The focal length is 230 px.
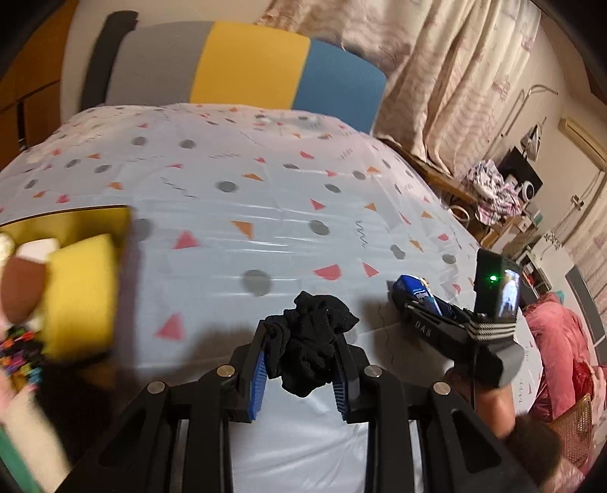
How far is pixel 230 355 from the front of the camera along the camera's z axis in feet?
0.547

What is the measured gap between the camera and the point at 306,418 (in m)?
0.151

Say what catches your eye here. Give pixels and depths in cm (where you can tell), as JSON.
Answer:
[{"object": "gold-lined box", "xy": [76, 224]}, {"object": "yellow sponge", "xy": [82, 292]}, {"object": "patterned tablecloth", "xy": [266, 212], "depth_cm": 30.1}, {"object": "crumpled black sock", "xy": [311, 341], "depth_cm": 10.2}, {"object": "tissue pack", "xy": [414, 289], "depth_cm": 26.9}]

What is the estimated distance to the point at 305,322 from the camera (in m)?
0.105

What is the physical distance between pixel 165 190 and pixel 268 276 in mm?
188

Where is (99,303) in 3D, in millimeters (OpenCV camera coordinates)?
(-140, 27, 118)

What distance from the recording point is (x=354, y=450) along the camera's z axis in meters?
0.141

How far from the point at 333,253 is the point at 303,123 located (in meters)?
0.529

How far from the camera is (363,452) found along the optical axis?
5.55 inches

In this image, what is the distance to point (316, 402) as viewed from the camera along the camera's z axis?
163 mm

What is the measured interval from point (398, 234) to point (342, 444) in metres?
0.351

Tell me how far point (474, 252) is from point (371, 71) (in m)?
0.840

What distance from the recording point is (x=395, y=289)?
28.4 cm

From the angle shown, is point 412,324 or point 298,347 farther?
point 412,324

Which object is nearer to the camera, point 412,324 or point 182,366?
point 182,366

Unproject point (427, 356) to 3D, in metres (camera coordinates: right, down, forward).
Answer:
(0.157, 0.111, 0.236)

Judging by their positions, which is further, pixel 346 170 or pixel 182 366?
pixel 346 170

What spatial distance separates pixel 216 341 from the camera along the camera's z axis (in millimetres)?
170
